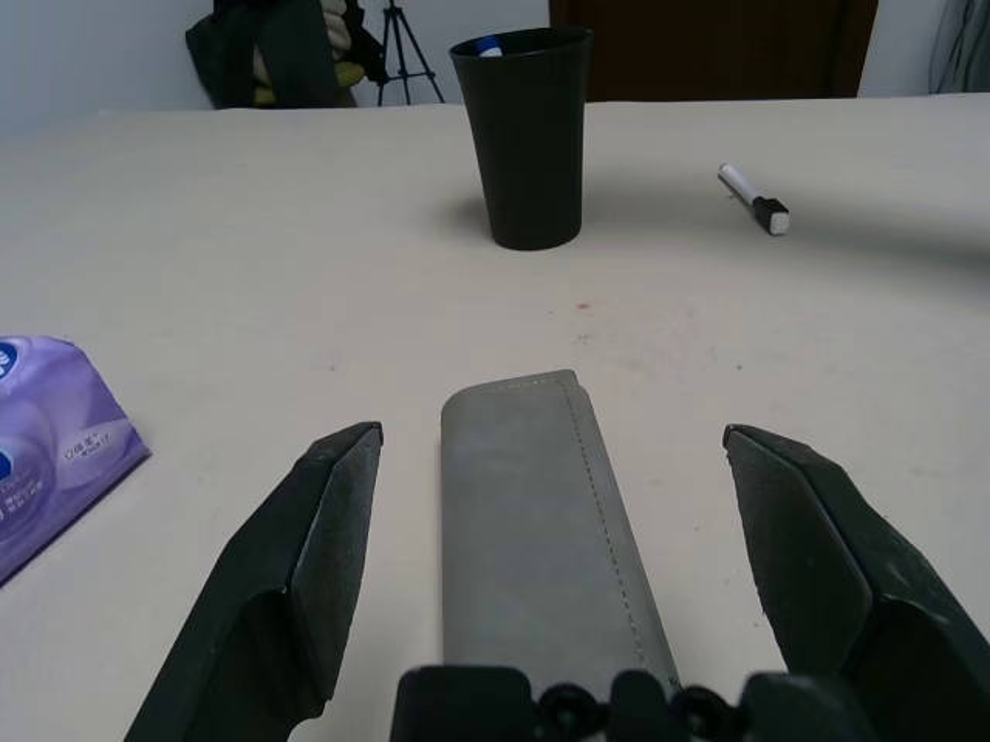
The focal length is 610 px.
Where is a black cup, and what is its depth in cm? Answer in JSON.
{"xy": [523, 93], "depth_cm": 32.0}
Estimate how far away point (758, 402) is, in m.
0.249
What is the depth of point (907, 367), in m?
0.254
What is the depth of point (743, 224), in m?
0.380
